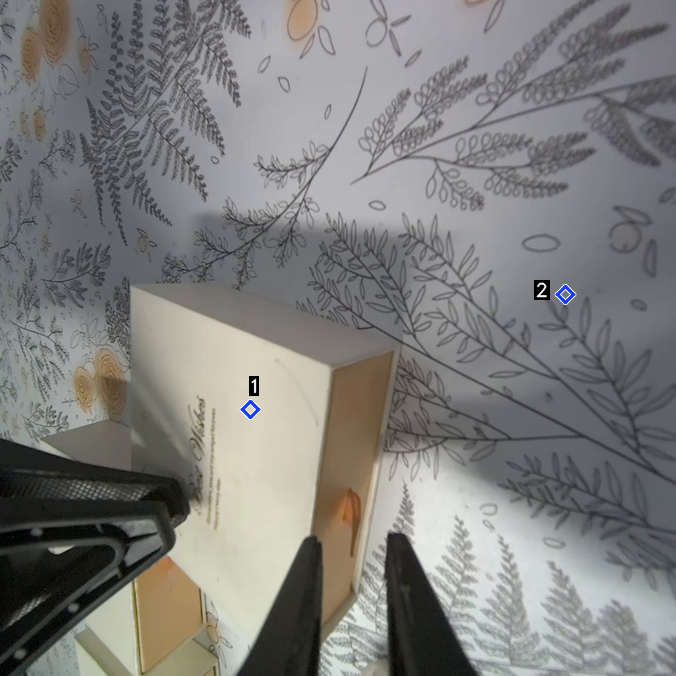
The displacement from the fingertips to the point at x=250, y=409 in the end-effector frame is 0.029 m to the left, 0.024 m up and 0.025 m forward.
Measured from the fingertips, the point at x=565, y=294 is 0.080 m away.
